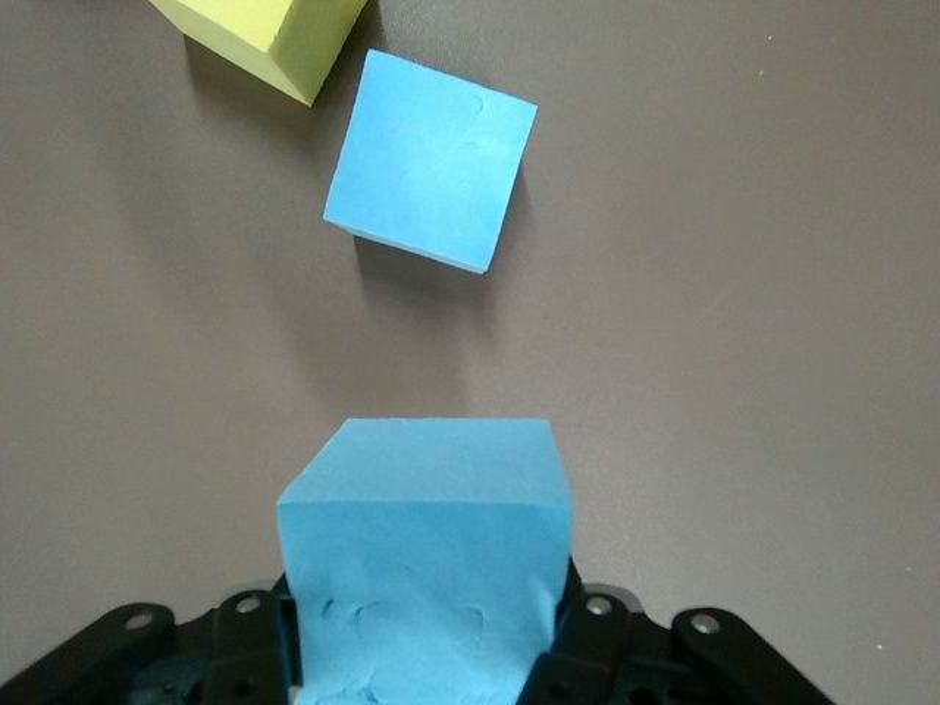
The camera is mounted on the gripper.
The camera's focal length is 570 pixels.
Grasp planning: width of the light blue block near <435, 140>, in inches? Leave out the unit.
2.3
